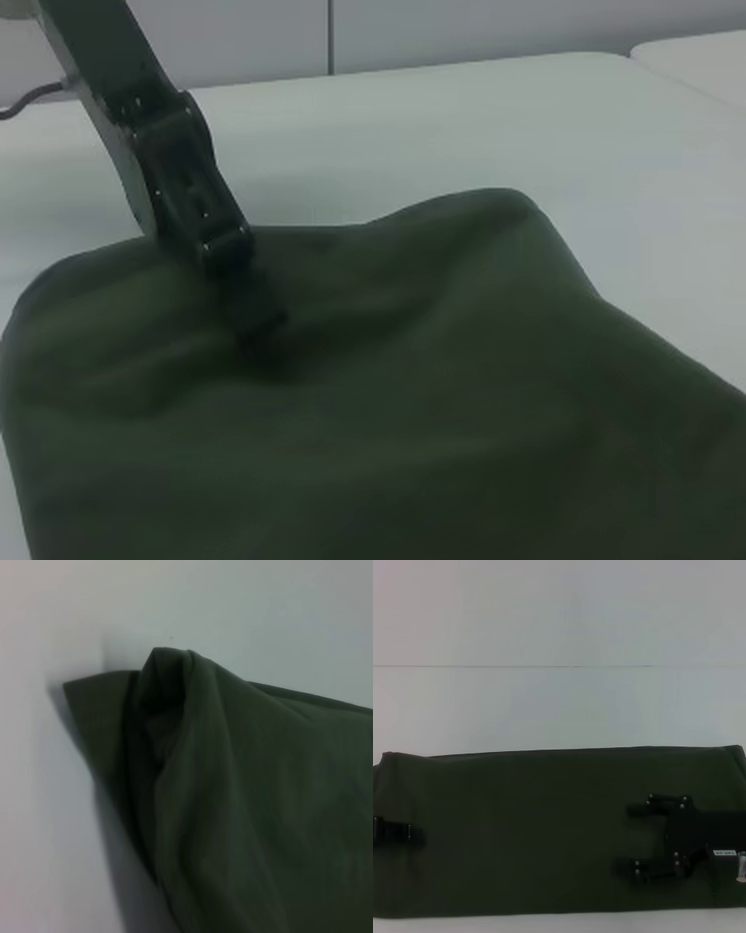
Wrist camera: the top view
From the viewpoint of this photo, the shirt near <460, 532> is 34.9 cm away.
The spot at <143, 194> has a depth from the camera of 47.7 cm.
The spot at <676, 131> has a depth from the camera of 70.3 cm.
As the crow flies, the spot at <143, 194> to the shirt near <460, 532> is 20.4 cm.
The camera's distance to the spot at <450, 35> comes out to 85.0 cm.
